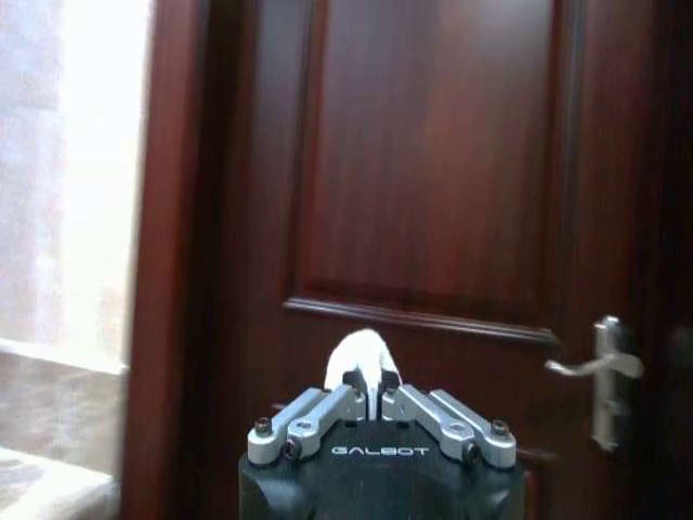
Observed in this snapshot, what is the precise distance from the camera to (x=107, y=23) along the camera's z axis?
24.85 inches

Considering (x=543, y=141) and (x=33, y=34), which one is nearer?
(x=543, y=141)

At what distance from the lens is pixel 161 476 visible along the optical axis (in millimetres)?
544

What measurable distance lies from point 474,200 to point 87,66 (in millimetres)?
704

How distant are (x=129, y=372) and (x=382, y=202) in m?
0.46

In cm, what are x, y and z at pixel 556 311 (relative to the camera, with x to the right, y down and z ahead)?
(32.4, 5.7, 55.3)

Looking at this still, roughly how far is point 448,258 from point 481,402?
182 mm

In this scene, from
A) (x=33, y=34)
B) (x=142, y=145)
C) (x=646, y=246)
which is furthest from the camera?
(x=33, y=34)

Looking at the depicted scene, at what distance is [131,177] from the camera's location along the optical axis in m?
0.60

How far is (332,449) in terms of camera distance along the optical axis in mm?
131

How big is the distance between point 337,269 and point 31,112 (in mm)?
598

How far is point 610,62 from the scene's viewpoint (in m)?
0.55

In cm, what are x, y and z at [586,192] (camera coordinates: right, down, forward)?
(36.9, -8.3, 55.0)

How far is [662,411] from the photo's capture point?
0.50 meters

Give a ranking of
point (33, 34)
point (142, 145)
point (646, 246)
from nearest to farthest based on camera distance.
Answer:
point (646, 246), point (142, 145), point (33, 34)

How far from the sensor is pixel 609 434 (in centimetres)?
52.6

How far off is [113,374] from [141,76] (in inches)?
14.97

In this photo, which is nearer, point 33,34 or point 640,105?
point 640,105

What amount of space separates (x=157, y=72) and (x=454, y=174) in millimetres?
505

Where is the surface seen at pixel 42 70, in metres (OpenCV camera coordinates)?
(-0.561, -0.263, 0.650)

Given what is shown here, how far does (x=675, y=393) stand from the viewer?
489 millimetres

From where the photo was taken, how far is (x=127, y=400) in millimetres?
563

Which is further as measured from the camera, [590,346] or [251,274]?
[251,274]
